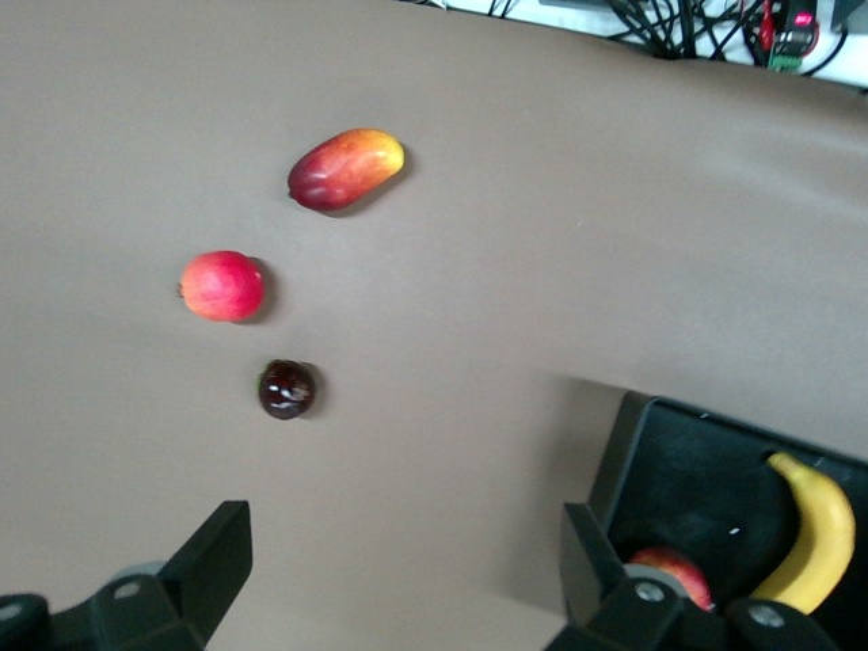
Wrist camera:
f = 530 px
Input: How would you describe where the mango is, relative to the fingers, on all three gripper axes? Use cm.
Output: left: 7.2 cm; up: 19.6 cm; forward: 36.7 cm
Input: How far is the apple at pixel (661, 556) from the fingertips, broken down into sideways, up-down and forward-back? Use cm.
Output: right: 22.8 cm; down: 18.8 cm; forward: 33.2 cm
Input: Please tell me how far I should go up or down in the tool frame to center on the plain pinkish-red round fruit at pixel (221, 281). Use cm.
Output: up: 8.0 cm
